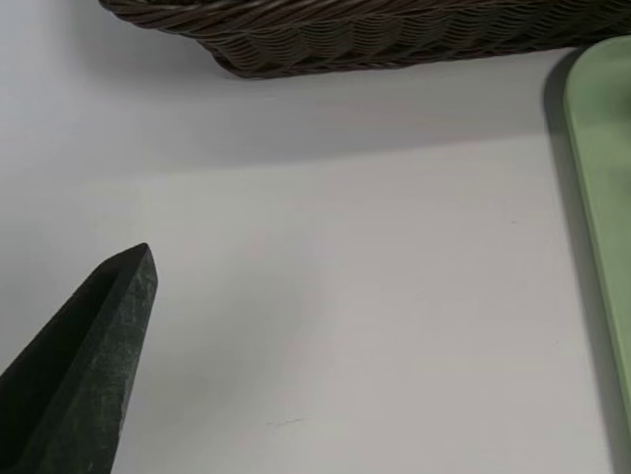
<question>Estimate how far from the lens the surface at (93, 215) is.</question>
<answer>about 33.9 centimeters</answer>
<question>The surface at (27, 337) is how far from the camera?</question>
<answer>about 31.9 centimeters</answer>
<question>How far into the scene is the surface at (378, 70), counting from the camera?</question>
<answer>about 35.3 centimeters</answer>
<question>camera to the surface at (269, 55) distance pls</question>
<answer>about 32.3 centimeters</answer>
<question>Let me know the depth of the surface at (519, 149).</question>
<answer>about 33.1 centimeters</answer>
